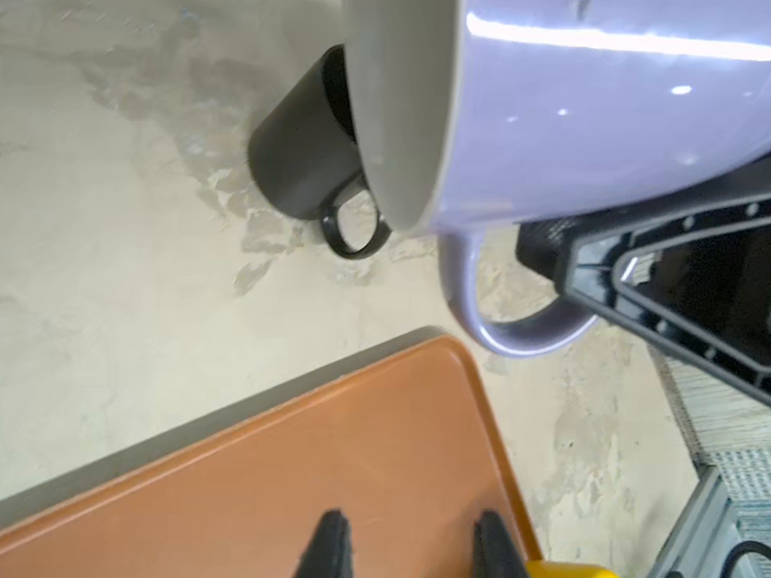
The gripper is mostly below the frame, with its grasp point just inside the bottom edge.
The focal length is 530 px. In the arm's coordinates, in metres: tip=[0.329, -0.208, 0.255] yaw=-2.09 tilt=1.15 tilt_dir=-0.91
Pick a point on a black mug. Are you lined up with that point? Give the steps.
Black mug: at (304, 149)
Spot straight below the gripper: (91, 569)
Error right in the picture ≈ 0.046 m
Error up in the picture ≈ 0.216 m
Picture right, in the arm's axes = (cos(yaw), sin(yaw)) = (cos(-2.09), sin(-2.09)) = (-0.496, -0.868)
Picture up, in the arm's axes = (-sin(yaw), cos(yaw)) = (0.868, -0.496)
Move = error right × picture right + error up × picture up = 0.046 × (-0.496, -0.868) + 0.216 × (0.868, -0.496) = (0.165, -0.147) m
Goal = tip + move = (0.329, -0.208) + (0.165, -0.147) = (0.494, -0.355) m
Distance to move = √(0.165² + (-0.147)²) = 0.221 m
Lined up (within 0.02 m)? 0.221 ≥ 0.02, so no
